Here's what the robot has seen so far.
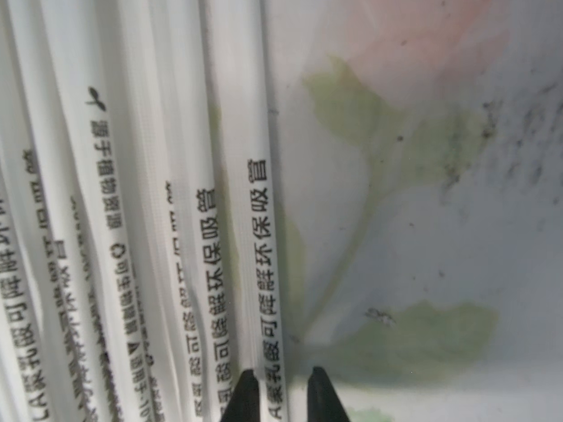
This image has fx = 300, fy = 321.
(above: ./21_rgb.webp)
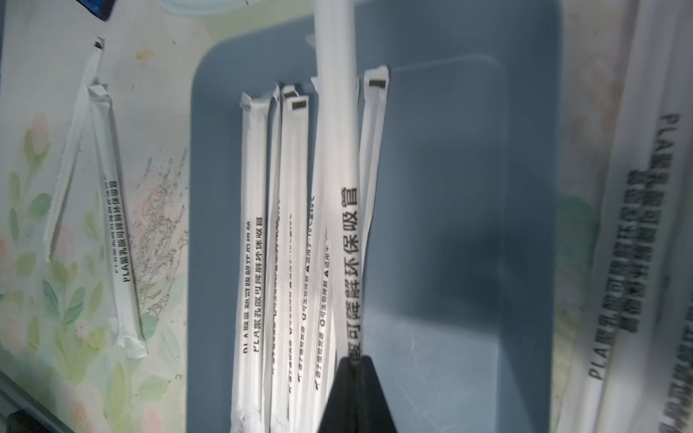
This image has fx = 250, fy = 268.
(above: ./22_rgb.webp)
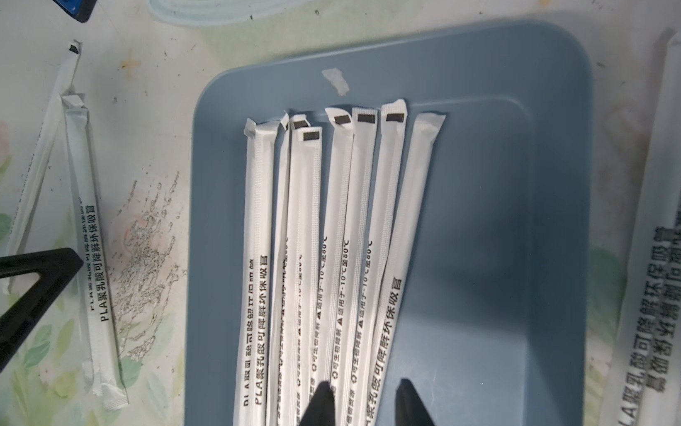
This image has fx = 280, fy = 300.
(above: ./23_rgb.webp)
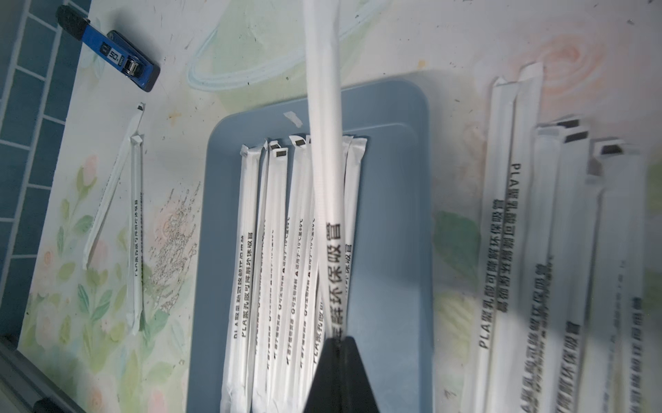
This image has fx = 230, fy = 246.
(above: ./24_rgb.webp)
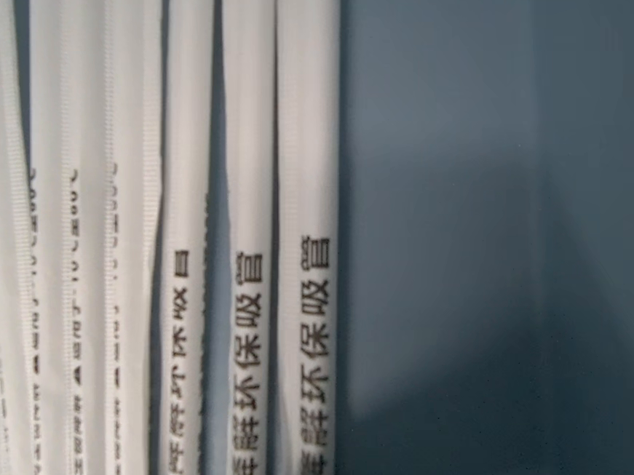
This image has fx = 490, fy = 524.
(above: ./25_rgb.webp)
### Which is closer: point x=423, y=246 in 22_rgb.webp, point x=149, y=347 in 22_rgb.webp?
point x=423, y=246 in 22_rgb.webp

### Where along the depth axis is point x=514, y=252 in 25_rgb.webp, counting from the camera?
~0.085 metres

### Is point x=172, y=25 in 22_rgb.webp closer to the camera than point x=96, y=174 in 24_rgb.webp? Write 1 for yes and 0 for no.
1

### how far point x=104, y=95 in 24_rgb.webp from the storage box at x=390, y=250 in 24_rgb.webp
~0.497 metres

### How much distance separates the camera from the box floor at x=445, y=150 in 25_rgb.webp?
~0.087 metres

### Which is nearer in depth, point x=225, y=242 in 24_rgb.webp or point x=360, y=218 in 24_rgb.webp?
point x=360, y=218 in 24_rgb.webp

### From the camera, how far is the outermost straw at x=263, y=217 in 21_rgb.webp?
~0.091 metres

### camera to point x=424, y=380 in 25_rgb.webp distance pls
~0.091 metres

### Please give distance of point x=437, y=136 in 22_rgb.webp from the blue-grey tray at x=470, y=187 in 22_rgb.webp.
~0.033 metres

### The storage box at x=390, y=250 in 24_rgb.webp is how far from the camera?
~0.181 metres

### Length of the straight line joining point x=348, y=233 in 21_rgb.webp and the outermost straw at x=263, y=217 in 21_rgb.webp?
~0.026 metres

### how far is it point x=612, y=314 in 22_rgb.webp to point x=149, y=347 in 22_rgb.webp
~0.334 metres

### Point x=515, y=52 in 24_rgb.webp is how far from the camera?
~0.165 metres

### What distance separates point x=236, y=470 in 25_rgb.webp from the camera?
~0.100 metres

